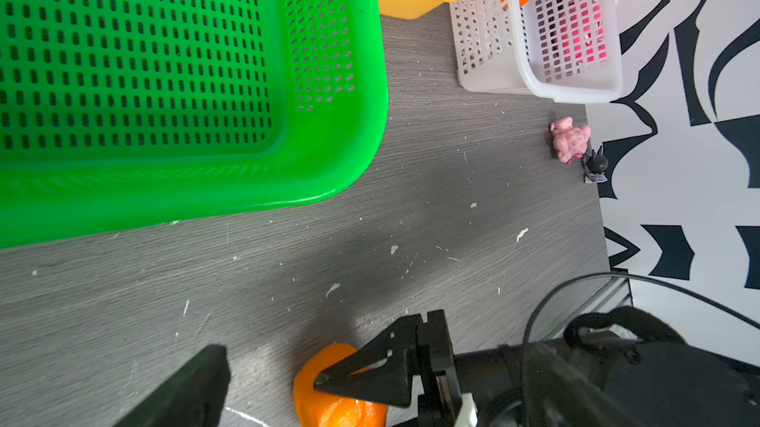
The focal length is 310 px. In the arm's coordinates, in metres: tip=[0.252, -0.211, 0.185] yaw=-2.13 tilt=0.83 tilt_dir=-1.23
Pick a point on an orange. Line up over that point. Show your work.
Orange: at (343, 424)
Spot straight below the gripper: (243, 289)
Gap right in the picture ~ 0.053 m
Gap up in the picture ~ -0.078 m
Picture right, in the arm's axes = (cos(yaw), sin(yaw)) = (cos(-2.13), sin(-2.13)) = (-0.531, -0.848)
Picture up, in the arm's axes = (-sin(yaw), cos(yaw)) = (0.848, -0.531)
Move = gap right * picture right + gap up * picture up = 0.053 * (-0.531, -0.848) + (-0.078) * (0.848, -0.531) = (-0.094, -0.004) m
Goal = tip + move = (0.252, -0.211) + (-0.094, -0.004) = (0.158, -0.215) m
Length of the move = sqrt((-0.094)**2 + (-0.004)**2) = 0.094 m
Lined up before moving (within 0.02 m)? 0.094 >= 0.02, so no
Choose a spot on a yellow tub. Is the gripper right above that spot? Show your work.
Yellow tub: at (407, 1)
Spot straight below the gripper: (243, 289)
Gap right in the picture ~ 0.125 m
Gap up in the picture ~ 0.247 m
Picture right, in the arm's axes = (cos(yaw), sin(yaw)) = (cos(-2.13), sin(-2.13)) = (-0.531, -0.848)
Picture up, in the arm's axes = (-sin(yaw), cos(yaw)) = (0.848, -0.531)
Move = gap right * picture right + gap up * picture up = 0.125 * (-0.531, -0.848) + 0.247 * (0.848, -0.531) = (0.143, -0.237) m
Goal = tip + move = (0.252, -0.211) + (0.143, -0.237) = (0.395, -0.448) m
Length of the move = sqrt(0.143**2 + (-0.237)**2) = 0.277 m
Lined up (within 0.02 m)? 0.277 >= 0.02, so no
